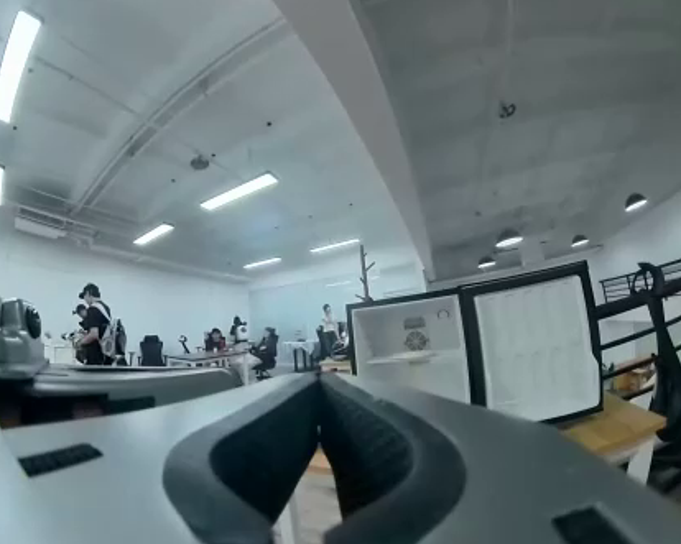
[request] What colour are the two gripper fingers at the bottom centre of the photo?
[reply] Black or dark grey
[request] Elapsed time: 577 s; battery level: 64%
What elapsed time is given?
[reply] 577 s
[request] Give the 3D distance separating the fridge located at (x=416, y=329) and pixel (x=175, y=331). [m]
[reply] It's about 5.79 m.
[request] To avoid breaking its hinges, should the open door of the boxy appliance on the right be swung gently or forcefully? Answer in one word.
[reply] Gently
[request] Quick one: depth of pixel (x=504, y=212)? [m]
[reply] Pixel (x=504, y=212) sits about 4.86 m away.
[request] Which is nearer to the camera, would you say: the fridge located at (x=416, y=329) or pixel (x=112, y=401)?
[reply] Closer: pixel (x=112, y=401)
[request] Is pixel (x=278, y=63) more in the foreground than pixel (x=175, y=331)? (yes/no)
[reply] Yes.
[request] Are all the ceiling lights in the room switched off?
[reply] No, several of the ceiling lights are on.
